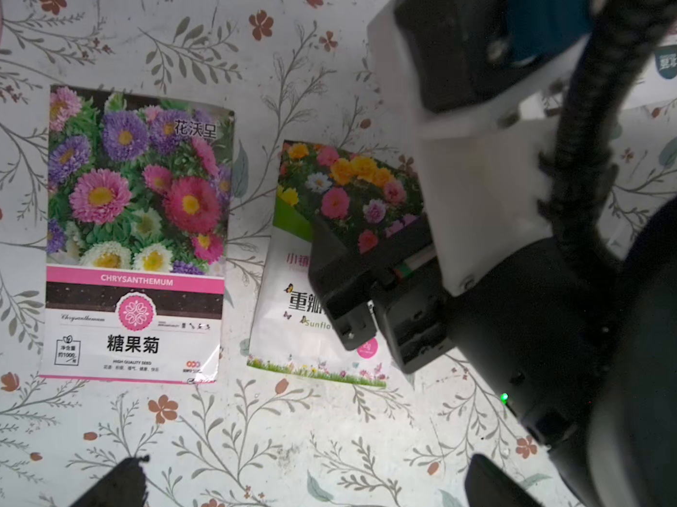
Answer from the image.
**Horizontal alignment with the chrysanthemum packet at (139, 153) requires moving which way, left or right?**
left

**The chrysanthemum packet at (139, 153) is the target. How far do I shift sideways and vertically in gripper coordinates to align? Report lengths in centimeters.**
left 10.3 centimeters, then up 6.6 centimeters

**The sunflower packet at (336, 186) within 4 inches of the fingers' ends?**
no

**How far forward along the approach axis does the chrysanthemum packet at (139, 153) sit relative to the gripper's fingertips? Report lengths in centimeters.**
around 16.4 centimeters

